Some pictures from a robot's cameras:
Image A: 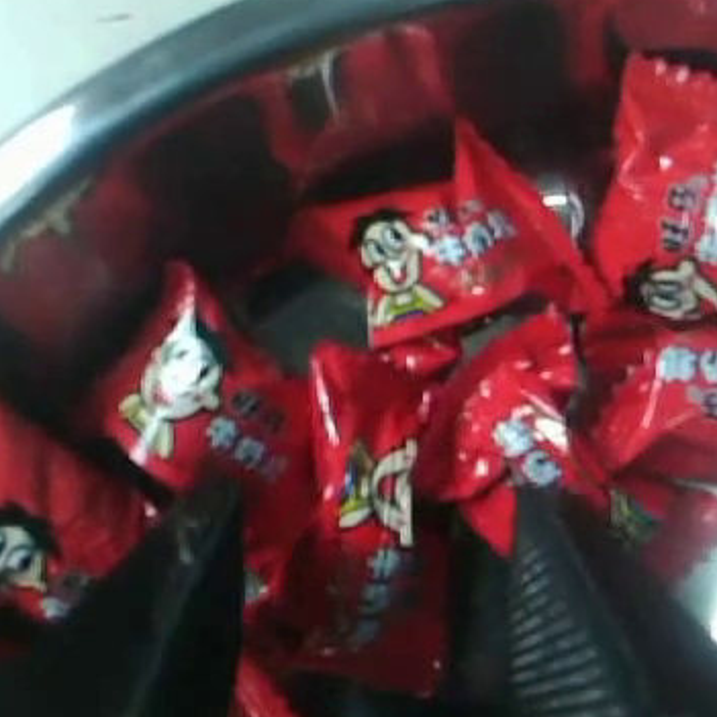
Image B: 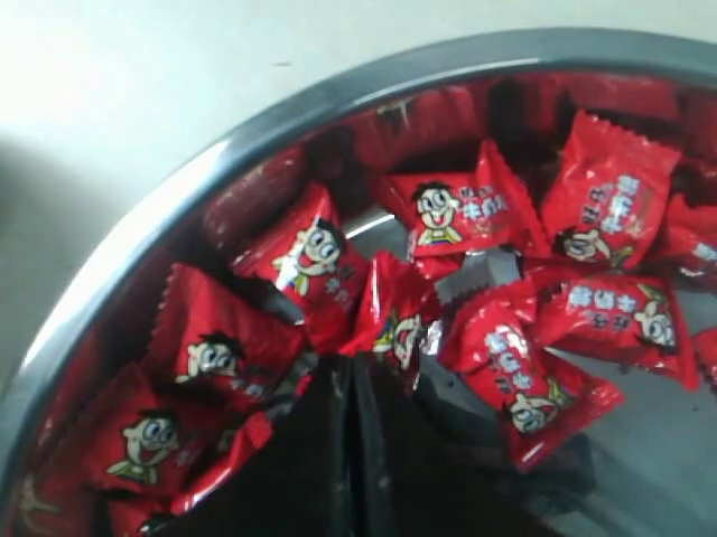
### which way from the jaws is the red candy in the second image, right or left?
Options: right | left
right

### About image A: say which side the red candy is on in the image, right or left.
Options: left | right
right

